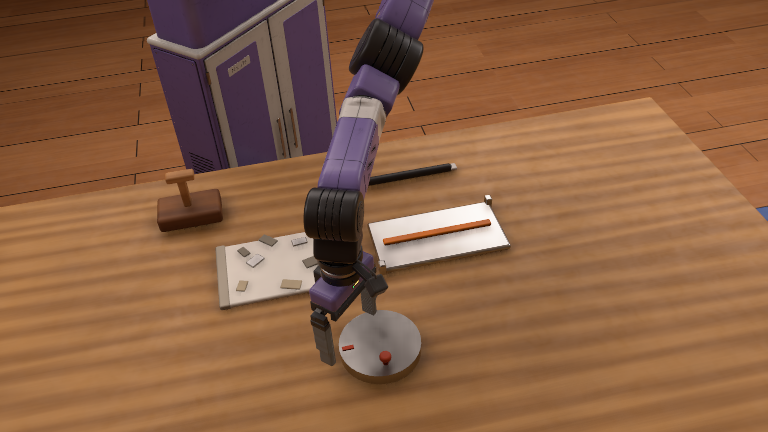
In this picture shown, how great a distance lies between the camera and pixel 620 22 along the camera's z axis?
3.661 metres

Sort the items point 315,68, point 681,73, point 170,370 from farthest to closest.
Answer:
point 681,73 → point 315,68 → point 170,370

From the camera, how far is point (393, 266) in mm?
1352

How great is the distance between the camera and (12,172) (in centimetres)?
293.8

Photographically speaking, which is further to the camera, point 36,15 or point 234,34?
point 36,15

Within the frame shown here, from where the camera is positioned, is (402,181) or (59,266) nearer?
(59,266)

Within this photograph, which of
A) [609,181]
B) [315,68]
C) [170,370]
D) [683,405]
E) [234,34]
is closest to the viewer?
[683,405]

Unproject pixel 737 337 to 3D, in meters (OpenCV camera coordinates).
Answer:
(0.600, 0.206, 1.210)

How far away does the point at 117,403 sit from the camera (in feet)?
3.827

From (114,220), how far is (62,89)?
2.225m

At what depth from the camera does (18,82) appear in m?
3.476

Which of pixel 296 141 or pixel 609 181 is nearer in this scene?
pixel 609 181

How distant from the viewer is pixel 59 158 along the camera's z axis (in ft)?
9.831

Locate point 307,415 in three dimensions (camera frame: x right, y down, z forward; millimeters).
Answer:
(-122, 317, 1134)

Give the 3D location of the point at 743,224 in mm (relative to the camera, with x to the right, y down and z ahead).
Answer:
(712, 17, 1412)

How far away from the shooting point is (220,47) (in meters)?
1.711

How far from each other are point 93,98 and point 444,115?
5.393ft

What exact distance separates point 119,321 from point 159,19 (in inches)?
29.76

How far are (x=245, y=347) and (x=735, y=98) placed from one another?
2681 millimetres

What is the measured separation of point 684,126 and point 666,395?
2113mm

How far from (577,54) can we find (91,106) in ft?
7.563

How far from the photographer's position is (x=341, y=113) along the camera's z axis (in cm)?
111.4

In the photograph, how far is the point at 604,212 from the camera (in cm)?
145.6
